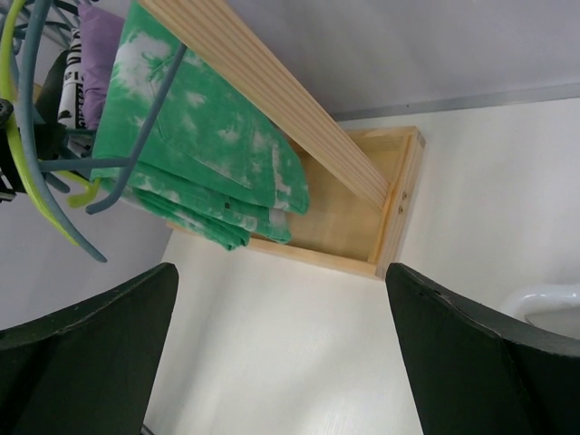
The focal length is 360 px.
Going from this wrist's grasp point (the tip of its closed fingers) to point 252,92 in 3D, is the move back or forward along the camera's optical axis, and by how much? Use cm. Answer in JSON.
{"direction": "forward", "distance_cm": 16.9}

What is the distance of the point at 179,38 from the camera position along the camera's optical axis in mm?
271

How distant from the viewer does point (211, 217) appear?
441 mm

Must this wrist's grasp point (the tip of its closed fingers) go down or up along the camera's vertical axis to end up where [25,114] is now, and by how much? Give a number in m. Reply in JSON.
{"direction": "up", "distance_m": 0.104}

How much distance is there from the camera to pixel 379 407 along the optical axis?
475 millimetres

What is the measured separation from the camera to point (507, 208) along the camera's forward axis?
470 millimetres

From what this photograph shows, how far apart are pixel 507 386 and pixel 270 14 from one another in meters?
0.597

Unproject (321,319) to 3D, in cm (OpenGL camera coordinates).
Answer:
(5.1, -16.1, -57.8)

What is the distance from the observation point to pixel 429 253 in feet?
1.677

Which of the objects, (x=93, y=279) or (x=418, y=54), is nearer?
(x=418, y=54)

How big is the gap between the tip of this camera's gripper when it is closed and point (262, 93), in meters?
0.224

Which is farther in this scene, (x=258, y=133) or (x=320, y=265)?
(x=320, y=265)

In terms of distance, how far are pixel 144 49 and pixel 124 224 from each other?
611 millimetres

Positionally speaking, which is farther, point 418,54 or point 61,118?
point 418,54

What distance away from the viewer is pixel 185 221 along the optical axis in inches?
17.03

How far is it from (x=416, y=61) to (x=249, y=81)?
344mm

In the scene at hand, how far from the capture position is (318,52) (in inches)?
23.24

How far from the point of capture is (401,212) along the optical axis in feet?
1.760

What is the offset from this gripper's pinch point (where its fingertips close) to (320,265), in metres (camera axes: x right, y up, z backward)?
(0.054, -0.053, -0.435)

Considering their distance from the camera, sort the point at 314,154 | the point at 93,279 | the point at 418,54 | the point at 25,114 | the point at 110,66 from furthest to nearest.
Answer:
1. the point at 93,279
2. the point at 418,54
3. the point at 110,66
4. the point at 314,154
5. the point at 25,114

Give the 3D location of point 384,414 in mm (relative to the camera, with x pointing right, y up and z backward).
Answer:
(126, -258, -468)

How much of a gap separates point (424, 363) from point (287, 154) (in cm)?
48.0

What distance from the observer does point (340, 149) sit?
42.9 cm

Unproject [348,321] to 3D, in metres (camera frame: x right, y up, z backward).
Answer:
(0.090, -0.156, -0.548)

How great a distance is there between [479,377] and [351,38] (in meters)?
0.558

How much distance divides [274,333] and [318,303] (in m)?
0.102

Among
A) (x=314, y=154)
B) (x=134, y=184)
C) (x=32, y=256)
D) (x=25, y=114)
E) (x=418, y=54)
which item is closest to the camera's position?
(x=25, y=114)
